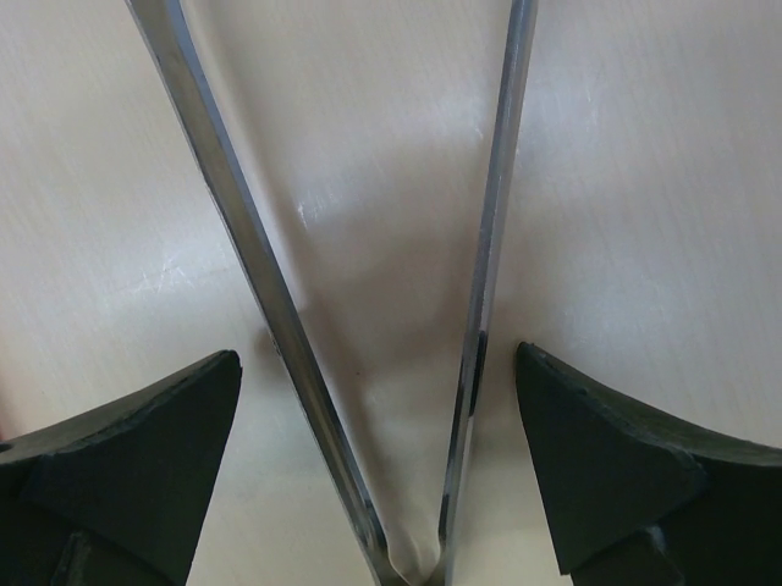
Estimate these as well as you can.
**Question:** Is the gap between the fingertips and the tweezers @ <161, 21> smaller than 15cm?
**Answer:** Yes

